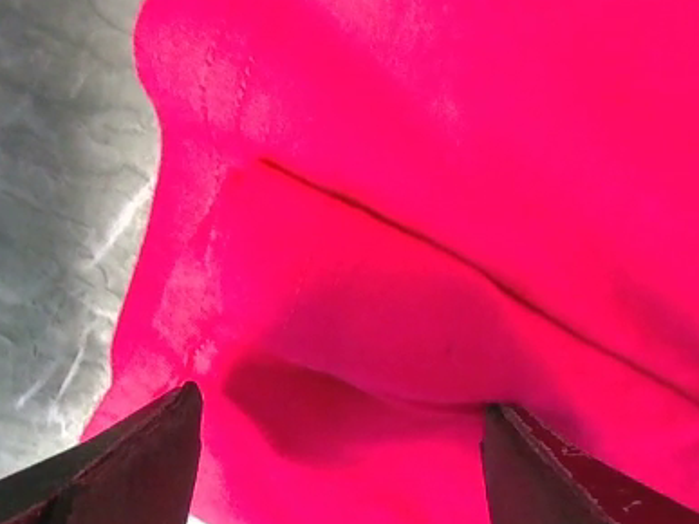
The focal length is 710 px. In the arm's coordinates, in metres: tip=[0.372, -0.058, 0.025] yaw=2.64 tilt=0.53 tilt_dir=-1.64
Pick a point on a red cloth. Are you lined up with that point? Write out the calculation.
Red cloth: pixel (589, 156)
Spot straight below the gripper: (348, 392)
Error right in the image ≈ 0.044 m
Error up in the image ≈ 0.054 m
Image right, in the arm's axes = (cos(yaw), sin(yaw)) = (cos(2.64), sin(2.64)) = (-0.877, 0.481)
Image up, in the arm's axes = (-sin(yaw), cos(yaw)) = (-0.481, -0.877)
Move = error right × image right + error up × image up = 0.044 × (-0.877, 0.481) + 0.054 × (-0.481, -0.877) = (-0.065, -0.026) m
Target = tip + move = (0.372, -0.058) + (-0.065, -0.026) = (0.307, -0.084) m
Length of the move = √((-0.065)² + (-0.026)²) = 0.070 m
Lined up (within 0.02 m)? 0.070 ≥ 0.02, so no
